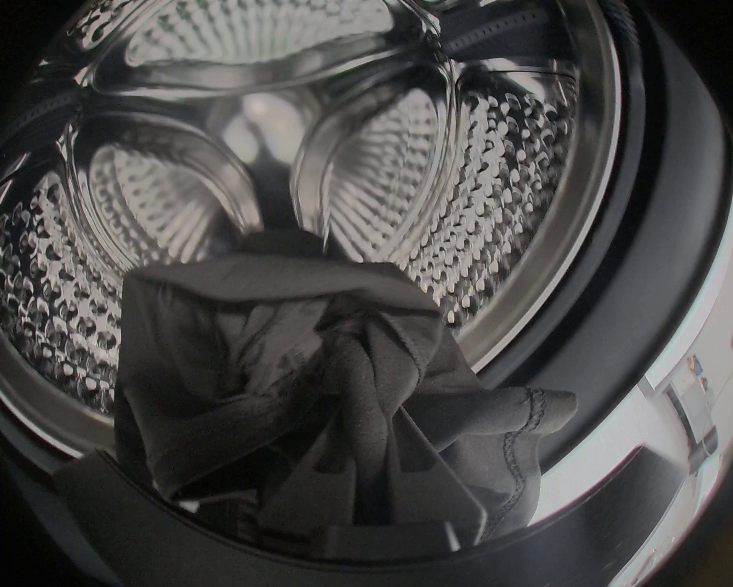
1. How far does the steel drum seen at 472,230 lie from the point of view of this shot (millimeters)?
239 mm.
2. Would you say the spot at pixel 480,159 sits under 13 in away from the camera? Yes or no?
Yes.
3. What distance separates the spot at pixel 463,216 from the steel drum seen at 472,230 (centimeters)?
2.7 cm.
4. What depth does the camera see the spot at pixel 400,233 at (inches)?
12.8 in.
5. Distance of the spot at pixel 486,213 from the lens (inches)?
8.6 in.
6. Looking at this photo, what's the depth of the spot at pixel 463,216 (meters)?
0.251 m.
